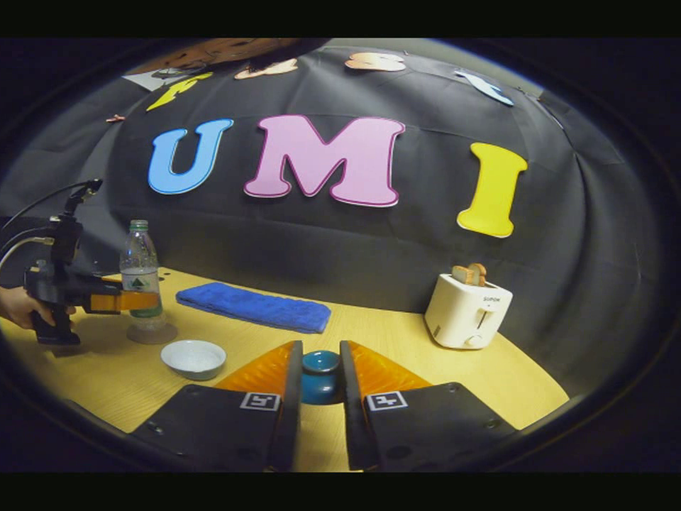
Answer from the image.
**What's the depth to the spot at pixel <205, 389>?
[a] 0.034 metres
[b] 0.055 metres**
[b] 0.055 metres

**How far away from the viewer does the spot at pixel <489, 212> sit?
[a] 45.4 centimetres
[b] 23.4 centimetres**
[a] 45.4 centimetres

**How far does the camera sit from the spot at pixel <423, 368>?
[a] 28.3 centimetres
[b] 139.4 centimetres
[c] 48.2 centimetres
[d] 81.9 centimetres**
[a] 28.3 centimetres

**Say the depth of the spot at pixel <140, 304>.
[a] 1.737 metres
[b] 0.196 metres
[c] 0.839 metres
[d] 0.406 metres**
[b] 0.196 metres

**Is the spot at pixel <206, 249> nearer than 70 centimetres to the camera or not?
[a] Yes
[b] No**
[a] Yes

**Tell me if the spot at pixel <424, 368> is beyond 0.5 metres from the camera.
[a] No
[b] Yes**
[a] No

